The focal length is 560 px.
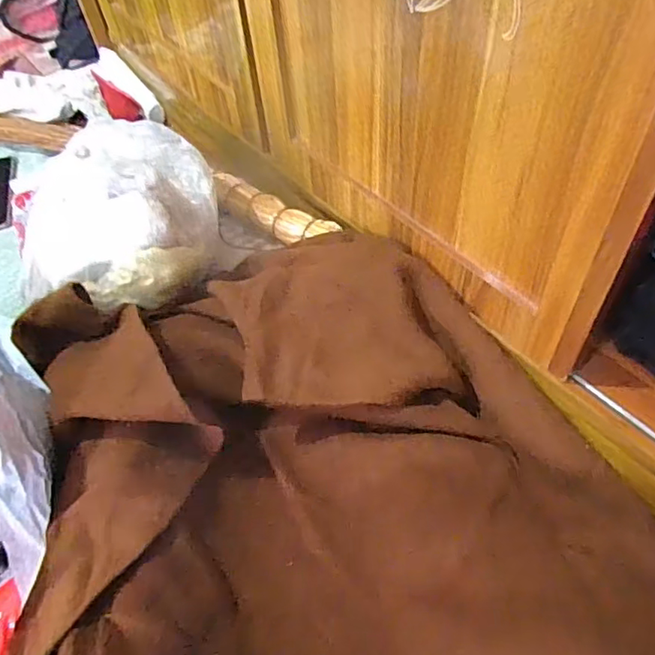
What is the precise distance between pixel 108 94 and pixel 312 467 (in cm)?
94.5

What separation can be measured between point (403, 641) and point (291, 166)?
2.127 feet

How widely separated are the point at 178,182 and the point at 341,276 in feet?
0.801

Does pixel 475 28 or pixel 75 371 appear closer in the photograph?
pixel 475 28

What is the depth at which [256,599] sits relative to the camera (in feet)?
1.709

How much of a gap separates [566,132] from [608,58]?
0.067 meters

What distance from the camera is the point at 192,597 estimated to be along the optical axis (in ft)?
1.641

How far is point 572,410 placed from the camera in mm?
598

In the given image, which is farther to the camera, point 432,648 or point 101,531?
point 101,531

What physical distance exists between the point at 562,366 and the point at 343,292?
0.254 metres

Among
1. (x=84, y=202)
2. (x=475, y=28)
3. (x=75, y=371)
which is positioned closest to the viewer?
(x=475, y=28)

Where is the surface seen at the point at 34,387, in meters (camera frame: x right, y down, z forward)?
(-0.315, 0.067, 0.623)

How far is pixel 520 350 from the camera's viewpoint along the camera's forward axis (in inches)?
24.69

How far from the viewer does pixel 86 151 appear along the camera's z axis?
27.62 inches

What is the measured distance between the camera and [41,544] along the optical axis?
520 millimetres

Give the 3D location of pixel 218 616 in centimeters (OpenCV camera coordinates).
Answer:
(-10.0, 26.6, 49.8)

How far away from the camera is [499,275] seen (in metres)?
0.610

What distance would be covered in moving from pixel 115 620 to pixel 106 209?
16.39 inches

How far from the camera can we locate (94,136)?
0.727 meters

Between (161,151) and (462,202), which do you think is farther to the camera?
(161,151)

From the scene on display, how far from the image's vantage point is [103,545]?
0.511 m

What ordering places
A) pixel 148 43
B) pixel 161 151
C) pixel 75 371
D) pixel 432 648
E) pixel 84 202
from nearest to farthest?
pixel 432 648
pixel 75 371
pixel 84 202
pixel 161 151
pixel 148 43

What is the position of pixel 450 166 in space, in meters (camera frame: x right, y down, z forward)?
(0.131, -0.168, 0.600)
